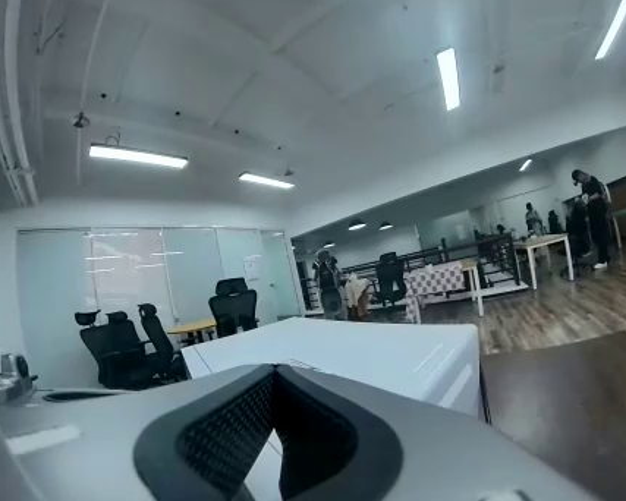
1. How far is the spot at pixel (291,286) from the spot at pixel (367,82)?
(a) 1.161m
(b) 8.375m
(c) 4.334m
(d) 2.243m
c
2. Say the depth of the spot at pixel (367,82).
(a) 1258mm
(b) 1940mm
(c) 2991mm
c
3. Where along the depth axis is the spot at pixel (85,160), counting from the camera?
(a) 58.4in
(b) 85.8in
b
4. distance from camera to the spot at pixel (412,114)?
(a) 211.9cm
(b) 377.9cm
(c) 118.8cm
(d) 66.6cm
b
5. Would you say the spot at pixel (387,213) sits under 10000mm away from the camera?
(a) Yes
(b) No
a
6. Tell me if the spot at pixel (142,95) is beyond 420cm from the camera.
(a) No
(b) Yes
a
